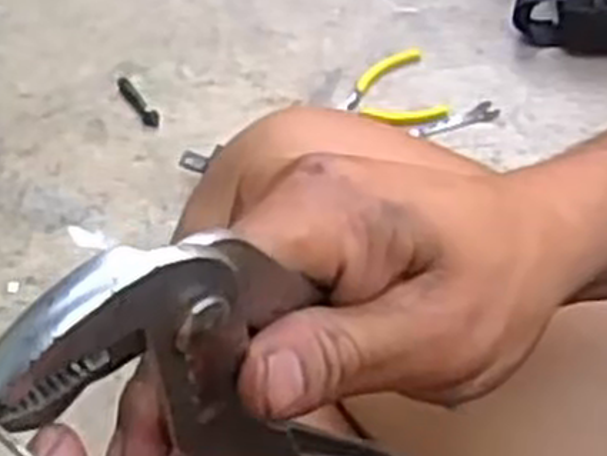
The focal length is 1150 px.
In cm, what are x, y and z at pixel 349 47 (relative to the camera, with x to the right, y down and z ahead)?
(4.4, -17.1, 109.3)

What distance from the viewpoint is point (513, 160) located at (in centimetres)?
96.3

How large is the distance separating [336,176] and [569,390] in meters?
0.28

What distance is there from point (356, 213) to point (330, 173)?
0.01m

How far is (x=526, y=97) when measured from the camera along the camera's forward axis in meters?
1.01

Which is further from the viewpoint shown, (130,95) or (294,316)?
(130,95)

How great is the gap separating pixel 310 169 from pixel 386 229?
0.080 ft

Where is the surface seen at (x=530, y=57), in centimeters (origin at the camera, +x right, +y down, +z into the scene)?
(20.8, -15.6, 104.9)

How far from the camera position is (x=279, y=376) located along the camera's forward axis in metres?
0.27

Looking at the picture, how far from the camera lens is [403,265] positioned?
0.29m

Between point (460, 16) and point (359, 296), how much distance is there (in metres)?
0.85

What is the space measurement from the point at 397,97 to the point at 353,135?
1.386ft

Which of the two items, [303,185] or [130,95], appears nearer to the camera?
[303,185]

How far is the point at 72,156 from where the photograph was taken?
1035 mm

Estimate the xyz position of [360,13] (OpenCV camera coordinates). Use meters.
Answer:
(0.056, -0.210, 1.126)

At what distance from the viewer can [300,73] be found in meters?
1.07

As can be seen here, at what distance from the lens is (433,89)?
1.03 m

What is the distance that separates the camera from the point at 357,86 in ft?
3.43

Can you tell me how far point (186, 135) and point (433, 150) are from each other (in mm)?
457

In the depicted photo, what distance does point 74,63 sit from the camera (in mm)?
1120
